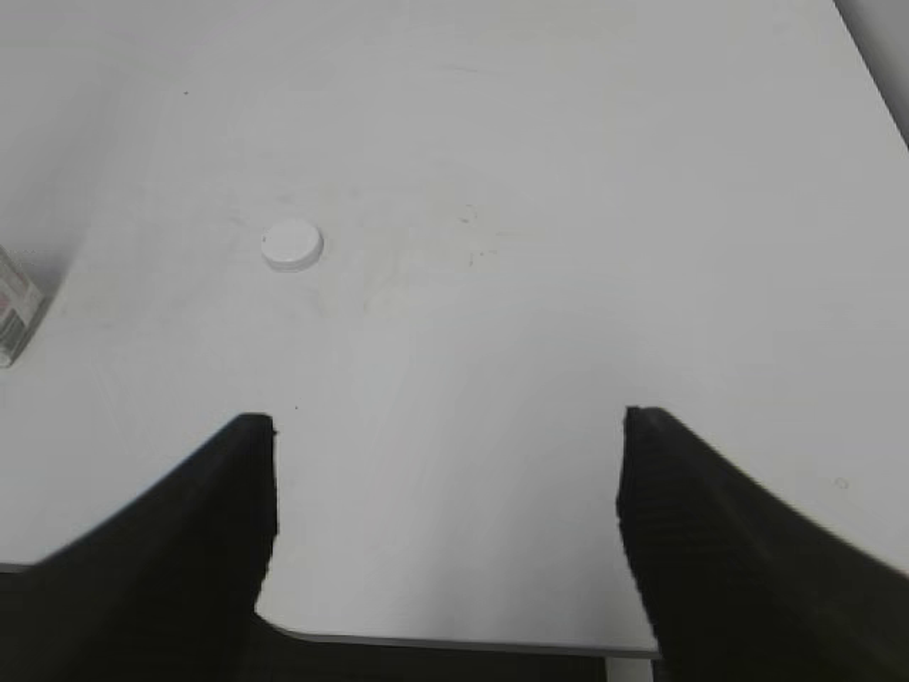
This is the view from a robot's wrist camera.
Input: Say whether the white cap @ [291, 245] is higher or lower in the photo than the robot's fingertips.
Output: In the photo, the white cap @ [291, 245] appears higher than the robot's fingertips.
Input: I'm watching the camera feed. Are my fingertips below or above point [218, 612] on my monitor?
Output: The fingertips appear above point [218, 612] in the image.
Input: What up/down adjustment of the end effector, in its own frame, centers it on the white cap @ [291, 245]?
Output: You'd move 7 centimeters down.
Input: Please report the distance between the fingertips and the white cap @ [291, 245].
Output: I'd put it at 36 centimeters.
